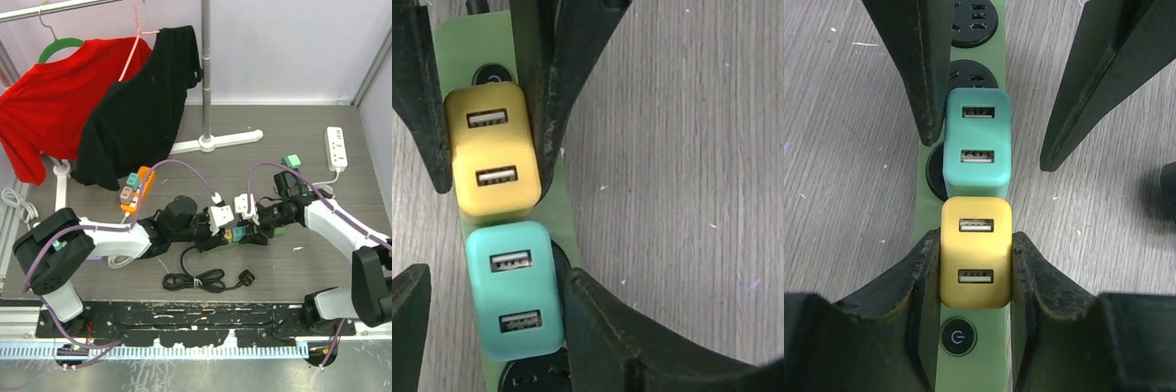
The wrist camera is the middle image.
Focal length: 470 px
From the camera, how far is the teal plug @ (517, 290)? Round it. 14 cm
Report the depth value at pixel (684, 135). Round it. 24 cm
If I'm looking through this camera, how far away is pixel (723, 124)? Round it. 24 cm
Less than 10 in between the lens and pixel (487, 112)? yes
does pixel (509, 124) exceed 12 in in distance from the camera no
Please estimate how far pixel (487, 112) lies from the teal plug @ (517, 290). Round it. 5 cm
